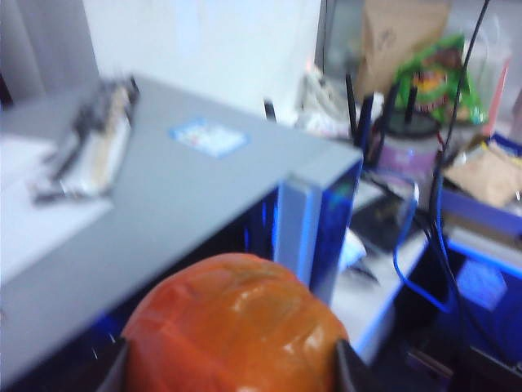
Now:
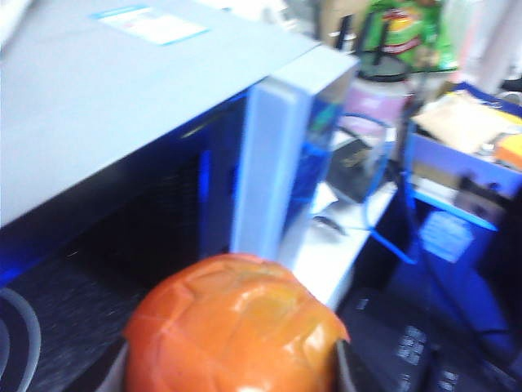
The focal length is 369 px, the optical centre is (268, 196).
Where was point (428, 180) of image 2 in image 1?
[461, 230]
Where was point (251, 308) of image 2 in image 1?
moved
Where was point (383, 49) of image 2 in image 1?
[414, 108]
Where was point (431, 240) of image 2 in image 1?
[467, 289]
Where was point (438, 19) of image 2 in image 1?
[463, 80]
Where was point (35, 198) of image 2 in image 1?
[148, 278]
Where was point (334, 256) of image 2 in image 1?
[367, 304]
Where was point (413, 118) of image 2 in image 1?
[442, 172]
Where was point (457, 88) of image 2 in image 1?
[488, 140]
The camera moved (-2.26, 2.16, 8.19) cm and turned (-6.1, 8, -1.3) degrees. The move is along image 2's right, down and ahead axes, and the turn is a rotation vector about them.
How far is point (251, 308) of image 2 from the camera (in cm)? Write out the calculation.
Match in image 1: it moved, so can't triangulate
Depth ≈ 9.9 cm
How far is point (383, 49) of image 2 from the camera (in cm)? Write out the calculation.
Match in image 1: (414, 108)
Lens distortion: small
Without the rotation = (414, 108) rotated by (6.1, -8, 1.3) degrees = (363, 73)
Shift in y = 73 − 49 = 24 px
Pixels from centre = 73 − 196 = -123 px
Depth = (focal length × move down − pixels from centre × move ahead) ÷ shift = (369 × 2.16 − (-123) × 8.19) ÷ 24 = (797.04 − (-1007.37)) ÷ 24 = 1804.41 ÷ 24 = 75.2 cm
